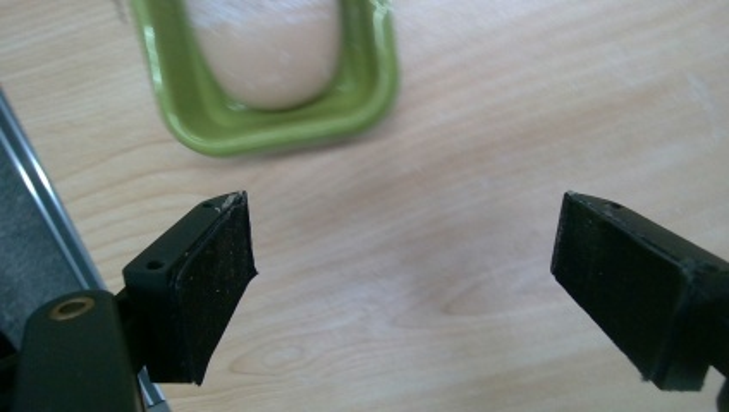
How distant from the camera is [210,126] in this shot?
15.2cm

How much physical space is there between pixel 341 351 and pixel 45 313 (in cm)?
16.3

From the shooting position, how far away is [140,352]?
0.066m

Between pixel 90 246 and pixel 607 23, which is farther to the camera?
pixel 90 246

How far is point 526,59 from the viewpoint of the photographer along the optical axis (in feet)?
0.547

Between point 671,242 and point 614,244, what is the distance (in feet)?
0.033

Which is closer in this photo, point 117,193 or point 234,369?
point 117,193

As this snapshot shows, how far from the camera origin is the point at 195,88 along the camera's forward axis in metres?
0.155

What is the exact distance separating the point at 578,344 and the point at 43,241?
46.49 inches

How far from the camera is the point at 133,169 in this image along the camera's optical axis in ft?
0.612

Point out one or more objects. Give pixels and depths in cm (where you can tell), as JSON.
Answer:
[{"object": "metal rail", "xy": [33, 213]}, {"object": "dish", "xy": [265, 129], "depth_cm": 14.4}]

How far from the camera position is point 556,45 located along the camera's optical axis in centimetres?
16.5

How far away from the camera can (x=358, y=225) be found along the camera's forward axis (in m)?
0.189

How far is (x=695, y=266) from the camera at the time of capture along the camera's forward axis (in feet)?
0.205

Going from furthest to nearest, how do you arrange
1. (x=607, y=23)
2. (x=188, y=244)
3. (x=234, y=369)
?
(x=234, y=369)
(x=607, y=23)
(x=188, y=244)

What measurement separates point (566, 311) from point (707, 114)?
11.3cm

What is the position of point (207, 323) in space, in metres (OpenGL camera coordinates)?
(-0.033, -0.024, -0.077)

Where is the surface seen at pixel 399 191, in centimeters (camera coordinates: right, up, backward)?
(1.7, 0.7, -18.4)
